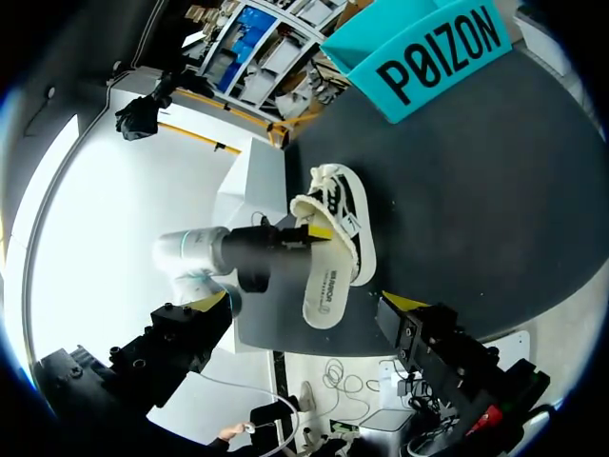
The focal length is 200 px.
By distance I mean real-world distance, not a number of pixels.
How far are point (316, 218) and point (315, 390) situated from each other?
155.7cm

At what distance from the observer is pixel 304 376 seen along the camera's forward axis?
4.340 feet

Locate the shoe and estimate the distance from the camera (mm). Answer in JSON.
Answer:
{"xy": [341, 202], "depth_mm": 345}

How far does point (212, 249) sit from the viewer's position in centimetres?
32.6

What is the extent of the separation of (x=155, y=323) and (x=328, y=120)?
62.4 centimetres

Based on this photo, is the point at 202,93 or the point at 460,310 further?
the point at 202,93

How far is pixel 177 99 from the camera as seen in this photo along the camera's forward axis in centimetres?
156.4

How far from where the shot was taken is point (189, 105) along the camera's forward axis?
1.670m

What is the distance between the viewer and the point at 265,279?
31.6 cm

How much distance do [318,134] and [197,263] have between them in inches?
19.31

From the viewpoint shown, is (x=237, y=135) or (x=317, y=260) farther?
(x=237, y=135)

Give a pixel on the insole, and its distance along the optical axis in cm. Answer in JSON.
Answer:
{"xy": [329, 289], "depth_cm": 28.6}

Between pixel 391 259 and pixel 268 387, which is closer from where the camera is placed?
pixel 391 259

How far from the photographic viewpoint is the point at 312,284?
11.66 inches

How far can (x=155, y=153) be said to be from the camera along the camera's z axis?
4.681 ft

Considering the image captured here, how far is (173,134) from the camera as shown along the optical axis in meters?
1.588

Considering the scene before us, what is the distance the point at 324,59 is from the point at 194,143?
1.506 meters

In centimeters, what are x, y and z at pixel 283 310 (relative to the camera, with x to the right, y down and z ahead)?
(-6.1, 22.6, 50.4)

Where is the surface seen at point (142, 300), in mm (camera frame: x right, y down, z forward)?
(-1192, 541, 1028)
